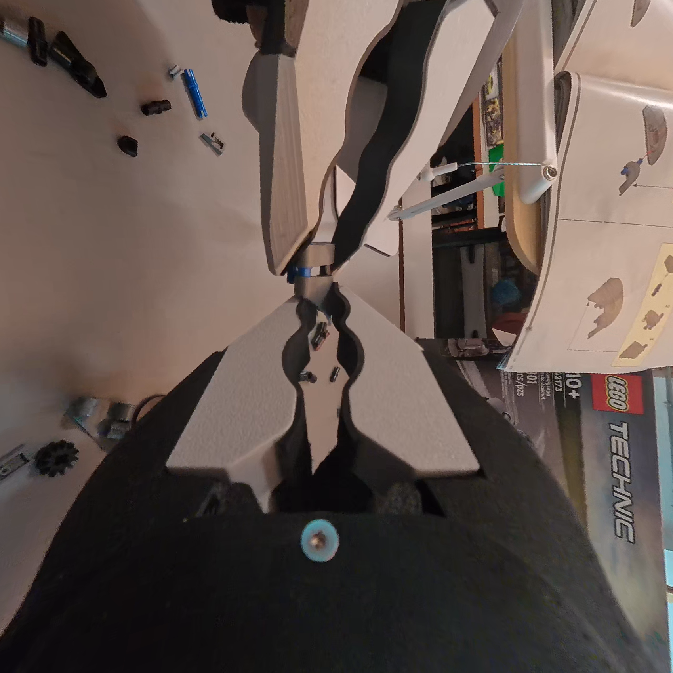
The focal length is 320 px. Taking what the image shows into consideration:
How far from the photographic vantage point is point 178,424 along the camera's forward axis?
72 millimetres

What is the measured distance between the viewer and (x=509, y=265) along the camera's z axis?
1.255m

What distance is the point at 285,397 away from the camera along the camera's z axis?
79 mm

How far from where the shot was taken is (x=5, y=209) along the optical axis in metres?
0.115

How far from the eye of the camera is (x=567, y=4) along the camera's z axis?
238 mm

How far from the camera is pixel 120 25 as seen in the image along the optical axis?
0.146 m

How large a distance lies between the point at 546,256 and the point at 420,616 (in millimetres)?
288

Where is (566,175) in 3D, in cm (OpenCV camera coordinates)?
(18.0, -12.7, 25.2)

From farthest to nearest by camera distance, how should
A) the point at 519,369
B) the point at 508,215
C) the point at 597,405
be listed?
the point at 597,405, the point at 519,369, the point at 508,215

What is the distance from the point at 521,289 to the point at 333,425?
3.932ft

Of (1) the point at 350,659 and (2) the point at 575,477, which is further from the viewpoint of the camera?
(2) the point at 575,477

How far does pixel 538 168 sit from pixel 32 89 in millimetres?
309

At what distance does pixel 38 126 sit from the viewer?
0.400 ft

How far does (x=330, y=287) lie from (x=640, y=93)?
12.35 inches

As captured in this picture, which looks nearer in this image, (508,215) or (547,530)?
(547,530)

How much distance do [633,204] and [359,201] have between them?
27.3 cm

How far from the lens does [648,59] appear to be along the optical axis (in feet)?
0.826

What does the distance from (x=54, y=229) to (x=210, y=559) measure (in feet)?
0.494

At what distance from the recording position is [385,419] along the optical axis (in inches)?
2.97

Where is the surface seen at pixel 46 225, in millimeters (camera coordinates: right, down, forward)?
(-121, -47, 126)

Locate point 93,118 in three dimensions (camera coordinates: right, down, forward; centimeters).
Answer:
(-11.3, -10.2, 13.8)

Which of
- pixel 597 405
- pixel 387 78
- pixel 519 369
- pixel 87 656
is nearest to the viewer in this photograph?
pixel 87 656

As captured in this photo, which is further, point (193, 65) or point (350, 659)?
point (193, 65)
